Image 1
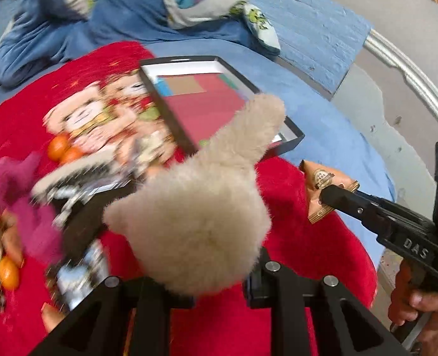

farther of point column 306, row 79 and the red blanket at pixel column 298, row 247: point column 306, row 79
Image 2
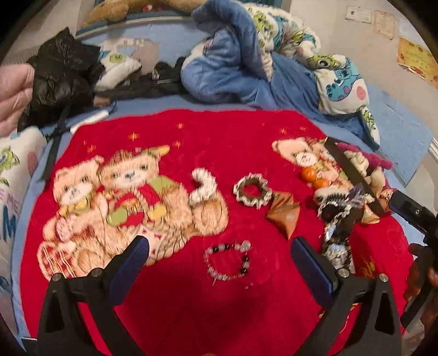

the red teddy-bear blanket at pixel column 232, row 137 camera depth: 17.2 in
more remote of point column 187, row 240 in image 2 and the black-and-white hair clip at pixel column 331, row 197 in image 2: the black-and-white hair clip at pixel column 331, row 197 in image 2
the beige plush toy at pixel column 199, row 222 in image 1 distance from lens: 2.3 in
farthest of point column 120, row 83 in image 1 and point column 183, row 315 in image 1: point column 120, row 83 in image 1
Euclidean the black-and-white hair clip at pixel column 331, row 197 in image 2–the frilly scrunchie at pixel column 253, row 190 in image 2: 6.2 in
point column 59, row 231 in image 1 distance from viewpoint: 5.3 in
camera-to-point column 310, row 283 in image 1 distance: 2.7 in
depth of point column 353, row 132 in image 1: 19.0 in
